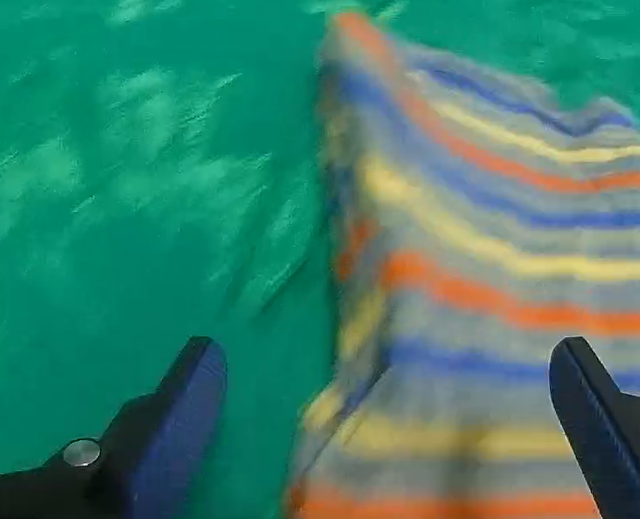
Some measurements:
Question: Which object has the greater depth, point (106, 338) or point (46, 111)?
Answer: point (46, 111)

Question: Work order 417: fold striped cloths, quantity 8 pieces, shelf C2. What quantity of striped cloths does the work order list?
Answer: 8 pieces

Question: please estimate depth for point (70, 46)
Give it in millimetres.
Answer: 226 millimeters

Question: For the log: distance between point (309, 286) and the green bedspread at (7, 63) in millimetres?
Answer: 177 millimeters

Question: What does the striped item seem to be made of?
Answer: It seems to be made of soft knitted or woven fabric.

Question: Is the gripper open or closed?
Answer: It is open.

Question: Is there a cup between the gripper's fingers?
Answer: No, there is no cup between the fingers.

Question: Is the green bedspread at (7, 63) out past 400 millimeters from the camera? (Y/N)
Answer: N

